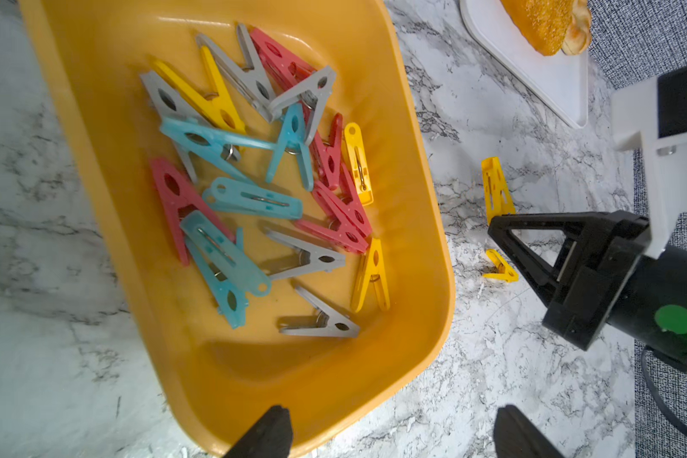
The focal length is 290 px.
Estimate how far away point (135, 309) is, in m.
0.102
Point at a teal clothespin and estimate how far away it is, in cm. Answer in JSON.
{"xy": [232, 196], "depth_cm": 15.7}
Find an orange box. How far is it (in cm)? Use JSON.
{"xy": [227, 373], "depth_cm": 16.9}
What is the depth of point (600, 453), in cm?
45.3
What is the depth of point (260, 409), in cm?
15.9
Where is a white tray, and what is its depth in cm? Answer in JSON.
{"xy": [556, 77], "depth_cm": 43.3}
